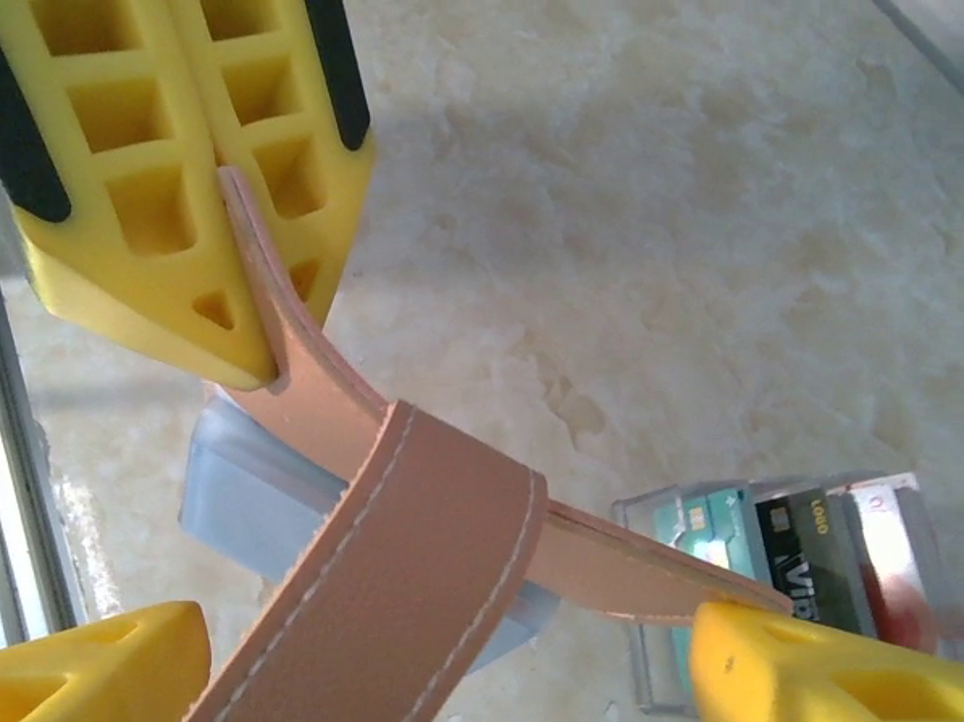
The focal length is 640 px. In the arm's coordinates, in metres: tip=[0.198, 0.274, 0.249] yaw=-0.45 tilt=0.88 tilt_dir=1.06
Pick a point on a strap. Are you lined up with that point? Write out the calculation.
Strap: pixel (373, 629)
Where the gripper would land, going straight down: (451, 634)
Offset right in the image ≈ -0.010 m
Offset up in the image ≈ -0.002 m
Image right, in the arm's axes = (cos(yaw), sin(yaw)) = (cos(-0.45), sin(-0.45)) = (0.900, -0.435)
Image up, in the arm's axes = (-sin(yaw), cos(yaw)) = (0.435, 0.900)
Move = offset right × image right + offset up × image up = -0.010 × (0.900, -0.435) + (-0.002) × (0.435, 0.900) = (-0.010, 0.003) m
Target = tip + move = (0.198, 0.274) + (-0.010, 0.003) = (0.188, 0.277) m
Length of the move = √((-0.010)² + 0.003²) = 0.010 m
Lined up (within 0.02 m)? 0.010 < 0.02, so yes
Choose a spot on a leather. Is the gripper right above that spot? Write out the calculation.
Leather: pixel (399, 590)
Where the gripper would land, going straight down: (451, 634)
Offset right in the image ≈ -0.008 m
Offset up in the image ≈ 0.002 m
Image right, in the arm's axes = (cos(yaw), sin(yaw)) = (cos(-0.45), sin(-0.45)) = (0.900, -0.435)
Image up, in the arm's axes = (-sin(yaw), cos(yaw)) = (0.435, 0.900)
Move = offset right × image right + offset up × image up = -0.008 × (0.900, -0.435) + 0.002 × (0.435, 0.900) = (-0.006, 0.005) m
Target = tip + move = (0.198, 0.274) + (-0.006, 0.005) = (0.192, 0.279) m
Length of the move = √((-0.006)² + 0.005²) = 0.008 m
Lined up (within 0.02 m)? 0.008 < 0.02, so yes
